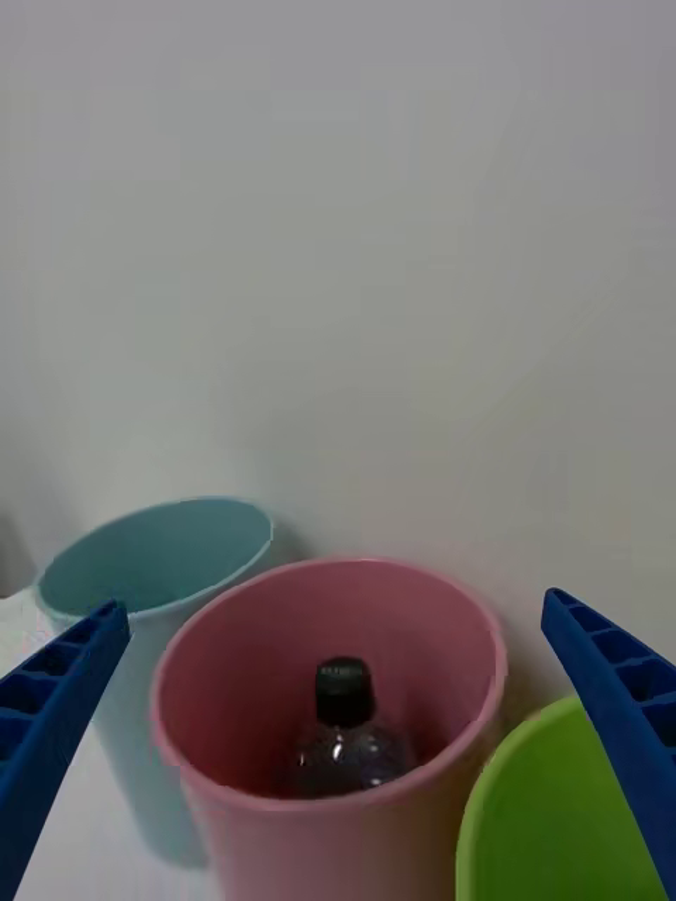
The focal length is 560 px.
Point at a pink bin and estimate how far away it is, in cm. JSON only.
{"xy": [231, 701], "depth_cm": 31.5}
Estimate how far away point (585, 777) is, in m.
0.211
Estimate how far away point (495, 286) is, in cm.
25.4
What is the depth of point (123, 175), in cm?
43.9
